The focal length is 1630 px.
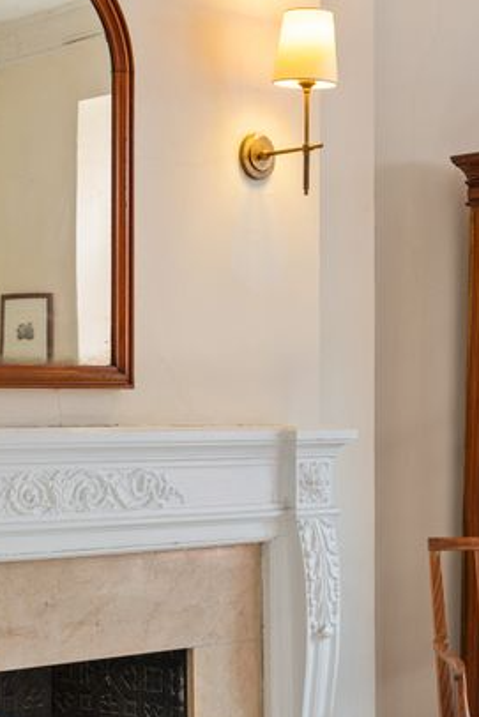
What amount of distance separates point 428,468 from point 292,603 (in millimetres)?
953

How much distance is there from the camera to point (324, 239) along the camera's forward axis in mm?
3967

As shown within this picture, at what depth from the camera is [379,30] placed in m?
4.28

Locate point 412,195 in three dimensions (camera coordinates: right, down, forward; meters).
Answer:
(0.46, -0.43, 4.35)

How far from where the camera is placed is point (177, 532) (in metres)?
3.34

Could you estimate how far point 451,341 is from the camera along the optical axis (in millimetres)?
4430

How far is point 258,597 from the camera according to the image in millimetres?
3534

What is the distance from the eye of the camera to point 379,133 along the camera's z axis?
168 inches

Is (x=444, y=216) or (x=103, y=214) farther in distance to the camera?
(x=444, y=216)

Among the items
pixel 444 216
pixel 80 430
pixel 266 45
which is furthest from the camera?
pixel 444 216

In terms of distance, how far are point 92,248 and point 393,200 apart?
4.04ft

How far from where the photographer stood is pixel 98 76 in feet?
11.0

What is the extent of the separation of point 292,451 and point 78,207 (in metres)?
0.71

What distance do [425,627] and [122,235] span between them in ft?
5.12

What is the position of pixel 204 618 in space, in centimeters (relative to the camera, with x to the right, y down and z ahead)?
(-7, 55, 342)

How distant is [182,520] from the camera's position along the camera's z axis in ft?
11.0

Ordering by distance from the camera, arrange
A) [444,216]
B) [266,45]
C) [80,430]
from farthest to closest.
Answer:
[444,216] → [266,45] → [80,430]

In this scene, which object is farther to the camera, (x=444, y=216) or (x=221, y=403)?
(x=444, y=216)

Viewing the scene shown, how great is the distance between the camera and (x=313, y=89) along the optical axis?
3.65m

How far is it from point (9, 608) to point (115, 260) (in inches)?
29.6

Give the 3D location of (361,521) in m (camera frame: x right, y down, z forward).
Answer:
(0.30, 0.41, 4.06)

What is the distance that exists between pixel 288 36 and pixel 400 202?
0.86 m
